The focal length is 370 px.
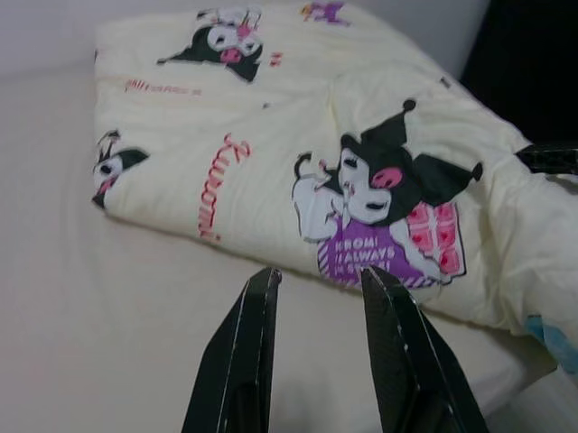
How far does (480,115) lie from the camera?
43.9cm

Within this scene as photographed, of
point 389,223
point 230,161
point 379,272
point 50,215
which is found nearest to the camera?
point 379,272

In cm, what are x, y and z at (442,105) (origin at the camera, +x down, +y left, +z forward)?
(-14.7, -20.0, 48.7)

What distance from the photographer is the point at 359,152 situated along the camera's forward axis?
48.7 centimetres

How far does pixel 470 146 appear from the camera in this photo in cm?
40.4

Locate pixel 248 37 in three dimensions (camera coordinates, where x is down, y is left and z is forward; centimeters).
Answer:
(-38.5, 9.1, 78.8)

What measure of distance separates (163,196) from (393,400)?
0.46 meters

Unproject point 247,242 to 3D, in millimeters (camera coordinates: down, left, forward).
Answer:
(32, 56, 465)

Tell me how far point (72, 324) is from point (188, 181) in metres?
0.23

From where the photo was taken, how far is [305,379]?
39.8 centimetres

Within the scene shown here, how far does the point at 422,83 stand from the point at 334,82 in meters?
0.14

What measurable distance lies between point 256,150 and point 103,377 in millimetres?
327

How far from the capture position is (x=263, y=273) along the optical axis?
0.10 meters

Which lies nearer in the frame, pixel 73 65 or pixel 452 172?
pixel 452 172

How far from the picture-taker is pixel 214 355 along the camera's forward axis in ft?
0.24

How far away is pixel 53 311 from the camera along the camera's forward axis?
1.517 ft

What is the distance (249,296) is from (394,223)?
0.35m

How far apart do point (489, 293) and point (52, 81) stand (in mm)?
937

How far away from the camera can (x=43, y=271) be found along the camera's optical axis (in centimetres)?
49.8

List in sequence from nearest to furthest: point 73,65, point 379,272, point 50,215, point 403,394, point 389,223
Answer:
1. point 403,394
2. point 379,272
3. point 389,223
4. point 50,215
5. point 73,65

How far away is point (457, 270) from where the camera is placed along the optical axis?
39.2 cm

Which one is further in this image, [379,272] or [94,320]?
[94,320]

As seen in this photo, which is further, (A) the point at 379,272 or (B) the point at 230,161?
(B) the point at 230,161
